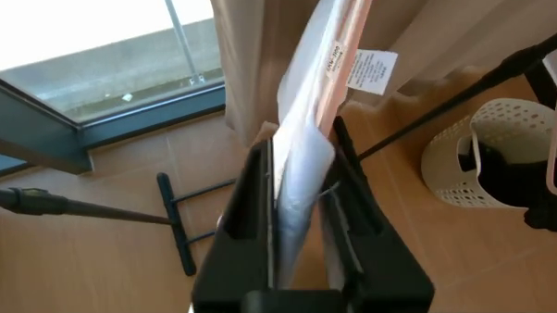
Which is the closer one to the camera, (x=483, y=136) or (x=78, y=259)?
(x=78, y=259)

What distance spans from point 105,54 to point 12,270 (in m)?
0.866

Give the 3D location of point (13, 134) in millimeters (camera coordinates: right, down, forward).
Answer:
(-685, -56, 762)

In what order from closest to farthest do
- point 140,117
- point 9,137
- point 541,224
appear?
point 9,137 → point 541,224 → point 140,117

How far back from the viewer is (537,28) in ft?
3.473

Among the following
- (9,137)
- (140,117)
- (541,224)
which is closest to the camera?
(9,137)

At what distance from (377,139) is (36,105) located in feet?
4.056

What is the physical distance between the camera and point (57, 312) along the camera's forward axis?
3.382 feet

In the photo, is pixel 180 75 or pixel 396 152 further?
pixel 396 152

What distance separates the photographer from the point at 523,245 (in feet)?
4.185

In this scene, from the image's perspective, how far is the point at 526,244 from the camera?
127.8 cm

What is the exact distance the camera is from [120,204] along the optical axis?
1.140 m

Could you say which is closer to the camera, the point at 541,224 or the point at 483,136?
the point at 541,224

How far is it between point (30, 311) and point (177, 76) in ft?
3.184

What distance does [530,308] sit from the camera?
120.8 centimetres

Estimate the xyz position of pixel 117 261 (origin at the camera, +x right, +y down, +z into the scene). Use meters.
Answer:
(-0.596, 0.388, 1.094)

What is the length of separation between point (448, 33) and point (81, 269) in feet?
4.615

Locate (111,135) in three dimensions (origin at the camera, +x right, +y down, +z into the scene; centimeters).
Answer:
(-64.1, -8.0, 114.5)

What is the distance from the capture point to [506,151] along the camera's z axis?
124.7 centimetres

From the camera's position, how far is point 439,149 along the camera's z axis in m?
1.151

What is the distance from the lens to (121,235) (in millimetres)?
1118

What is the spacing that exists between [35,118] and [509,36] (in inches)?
60.59

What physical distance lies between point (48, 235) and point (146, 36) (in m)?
0.836
